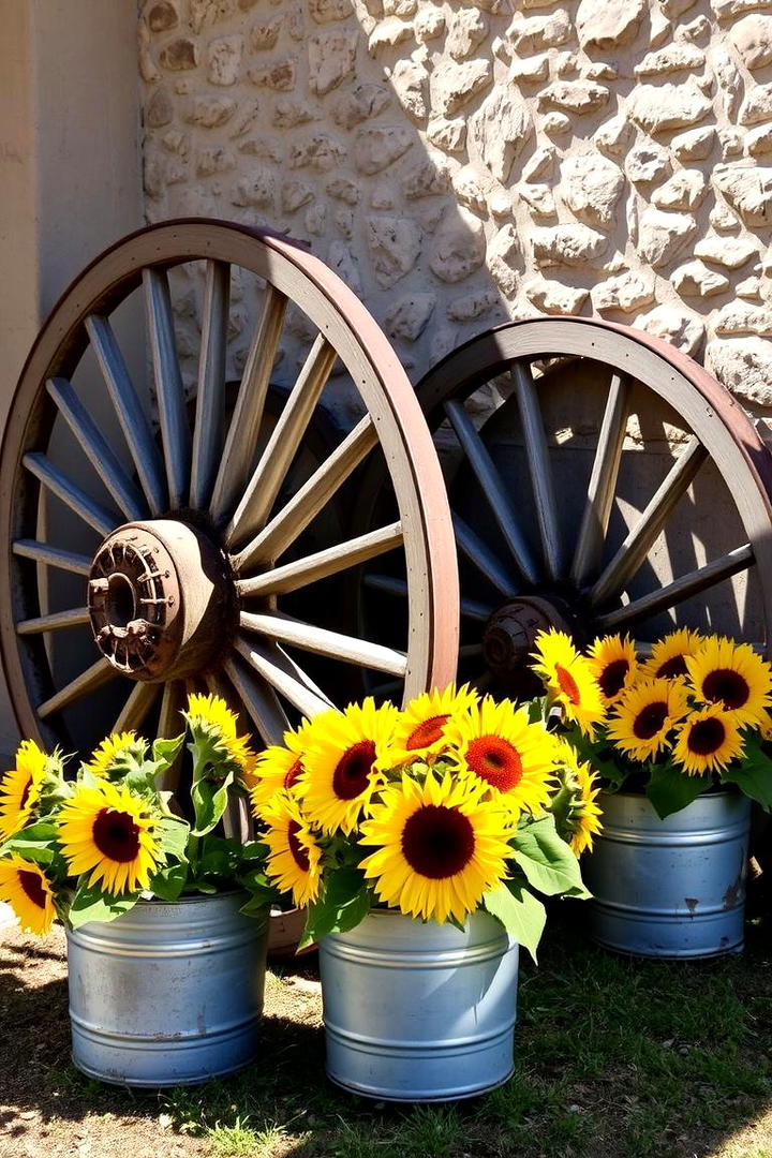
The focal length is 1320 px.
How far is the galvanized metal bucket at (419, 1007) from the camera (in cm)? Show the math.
Endpoints: (321, 1001), (517, 1001)
Actual span ≈ 29.3 cm
Span in the image = 517 - 321 = 196 px
Depth = focal length · actual span / span in the image = 1320 · 29.3 / 196 = 197.3 cm
